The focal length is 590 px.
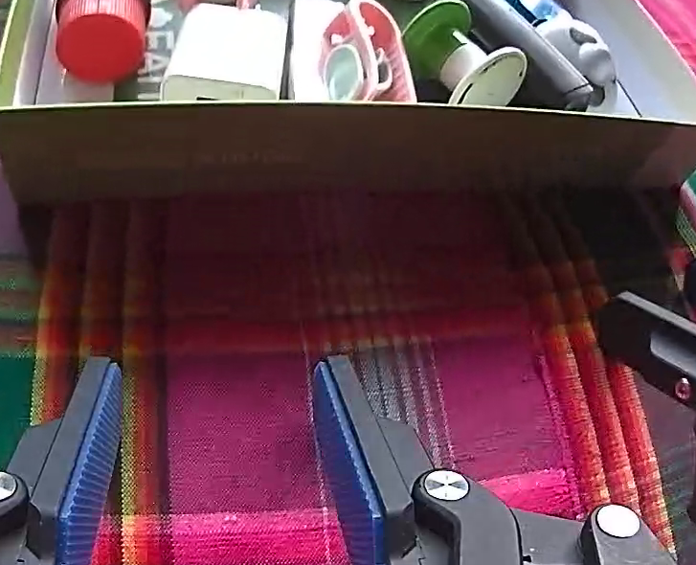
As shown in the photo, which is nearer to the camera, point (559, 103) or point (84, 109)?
point (84, 109)

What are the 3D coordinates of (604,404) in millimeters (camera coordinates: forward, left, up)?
(152, -73, -34)

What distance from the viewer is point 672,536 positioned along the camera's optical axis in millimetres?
136

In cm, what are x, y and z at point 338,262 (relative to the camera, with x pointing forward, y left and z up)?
(15.4, 0.2, 0.5)

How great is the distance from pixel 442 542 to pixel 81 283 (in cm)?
10.1

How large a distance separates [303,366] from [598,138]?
0.112 meters

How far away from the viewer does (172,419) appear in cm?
12.2

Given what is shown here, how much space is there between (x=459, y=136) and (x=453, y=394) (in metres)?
0.066

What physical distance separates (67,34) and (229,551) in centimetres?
14.2

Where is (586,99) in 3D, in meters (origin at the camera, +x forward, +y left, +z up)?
(0.179, -0.082, 0.057)

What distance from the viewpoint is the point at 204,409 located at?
12.5 cm

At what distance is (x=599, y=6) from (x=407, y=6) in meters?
0.096

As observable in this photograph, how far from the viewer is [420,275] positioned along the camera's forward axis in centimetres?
15.8

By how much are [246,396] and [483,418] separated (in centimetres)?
5.8

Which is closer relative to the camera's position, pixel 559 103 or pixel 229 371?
pixel 229 371

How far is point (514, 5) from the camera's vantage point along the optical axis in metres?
0.223

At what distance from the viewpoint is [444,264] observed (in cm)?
16.2

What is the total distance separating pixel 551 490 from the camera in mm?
136

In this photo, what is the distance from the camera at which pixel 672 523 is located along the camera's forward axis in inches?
5.43

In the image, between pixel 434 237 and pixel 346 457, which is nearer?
pixel 346 457

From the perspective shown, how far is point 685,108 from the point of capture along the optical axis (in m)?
0.201

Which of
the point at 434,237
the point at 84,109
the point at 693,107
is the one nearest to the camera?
the point at 84,109

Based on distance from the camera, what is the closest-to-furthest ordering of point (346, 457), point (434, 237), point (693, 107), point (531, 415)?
point (346, 457) → point (531, 415) → point (434, 237) → point (693, 107)
